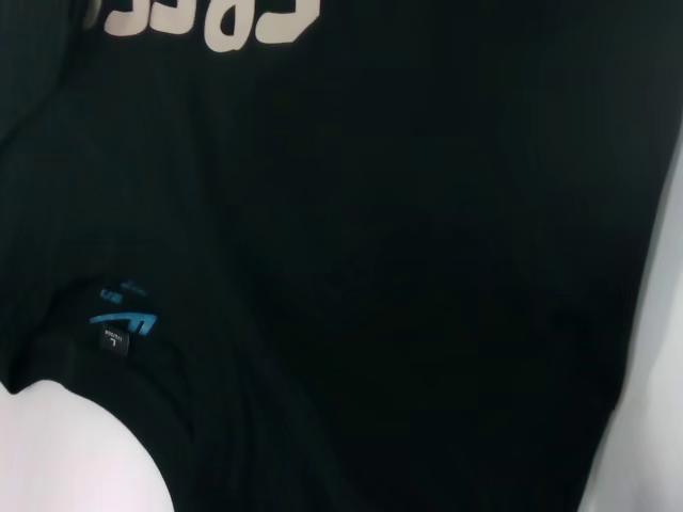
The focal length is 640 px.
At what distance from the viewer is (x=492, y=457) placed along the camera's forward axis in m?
0.217

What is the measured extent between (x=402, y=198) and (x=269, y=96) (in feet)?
0.282

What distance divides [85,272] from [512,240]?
0.229m

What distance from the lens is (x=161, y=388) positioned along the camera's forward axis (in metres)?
0.302

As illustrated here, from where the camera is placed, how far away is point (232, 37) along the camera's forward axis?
305mm

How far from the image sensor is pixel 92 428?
32.5cm

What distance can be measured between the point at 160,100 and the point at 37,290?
129 millimetres

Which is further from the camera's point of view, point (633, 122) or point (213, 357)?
point (213, 357)

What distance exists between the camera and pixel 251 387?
27.3cm

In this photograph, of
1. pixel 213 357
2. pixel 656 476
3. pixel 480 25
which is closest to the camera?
pixel 656 476

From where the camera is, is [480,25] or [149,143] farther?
[149,143]

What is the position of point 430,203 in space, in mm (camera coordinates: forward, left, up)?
(239, -30, 20)

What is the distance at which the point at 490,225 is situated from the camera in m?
0.225

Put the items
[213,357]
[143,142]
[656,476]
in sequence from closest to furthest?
[656,476] < [213,357] < [143,142]

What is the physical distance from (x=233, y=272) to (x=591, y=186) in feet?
0.502

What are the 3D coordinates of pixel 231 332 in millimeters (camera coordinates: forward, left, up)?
(282, 51, -33)

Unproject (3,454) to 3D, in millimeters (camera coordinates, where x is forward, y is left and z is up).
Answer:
(367, 194, -111)

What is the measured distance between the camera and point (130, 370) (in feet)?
1.034

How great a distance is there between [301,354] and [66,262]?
0.538 ft

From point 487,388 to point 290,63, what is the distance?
161mm

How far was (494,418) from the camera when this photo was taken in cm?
21.8

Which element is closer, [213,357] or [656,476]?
[656,476]

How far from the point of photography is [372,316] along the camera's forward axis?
247 millimetres
